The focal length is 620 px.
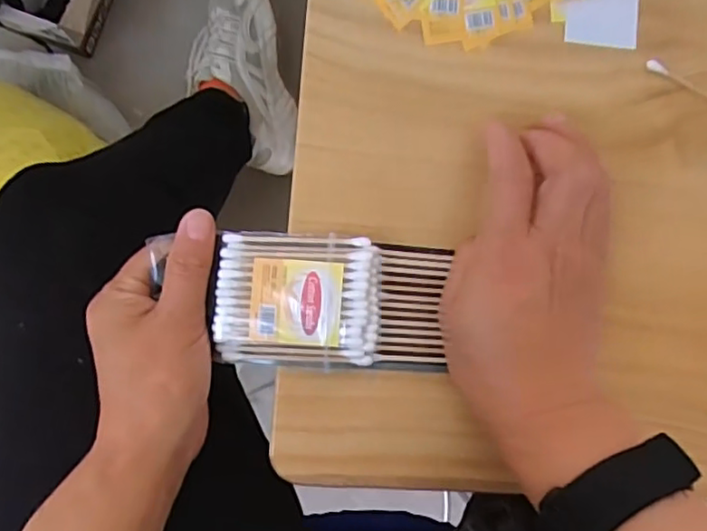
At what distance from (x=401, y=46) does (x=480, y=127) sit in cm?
5.6

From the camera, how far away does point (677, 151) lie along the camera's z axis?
1.072 feet

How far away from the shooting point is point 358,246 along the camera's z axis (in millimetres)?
292

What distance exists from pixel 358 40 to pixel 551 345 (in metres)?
0.170

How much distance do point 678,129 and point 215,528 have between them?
1.125 ft

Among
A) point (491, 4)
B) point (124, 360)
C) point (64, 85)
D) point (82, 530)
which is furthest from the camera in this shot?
point (64, 85)

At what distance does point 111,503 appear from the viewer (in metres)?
0.253

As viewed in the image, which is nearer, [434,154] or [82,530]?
[82,530]

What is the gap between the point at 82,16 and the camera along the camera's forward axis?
71.9 cm

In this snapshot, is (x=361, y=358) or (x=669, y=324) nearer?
(x=361, y=358)

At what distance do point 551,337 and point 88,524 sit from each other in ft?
0.678

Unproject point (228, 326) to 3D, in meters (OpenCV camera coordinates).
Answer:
(-0.059, 0.029, 0.293)

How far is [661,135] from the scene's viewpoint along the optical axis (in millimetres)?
325

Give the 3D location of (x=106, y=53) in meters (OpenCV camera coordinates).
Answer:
(-0.325, -0.279, 0.812)

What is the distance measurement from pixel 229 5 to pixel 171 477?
614mm

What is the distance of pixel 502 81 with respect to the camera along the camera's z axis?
1.019 feet

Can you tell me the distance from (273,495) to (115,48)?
0.660 metres

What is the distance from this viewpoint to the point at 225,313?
0.961 ft

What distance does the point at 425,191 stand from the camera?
0.302m

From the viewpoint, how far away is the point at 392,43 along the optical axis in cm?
30.5

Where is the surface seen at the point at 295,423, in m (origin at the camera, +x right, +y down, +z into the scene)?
(-0.028, 0.076, 0.299)

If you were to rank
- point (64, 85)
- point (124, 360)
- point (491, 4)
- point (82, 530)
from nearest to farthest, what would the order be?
point (82, 530) < point (124, 360) < point (491, 4) < point (64, 85)

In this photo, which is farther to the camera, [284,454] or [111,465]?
[284,454]
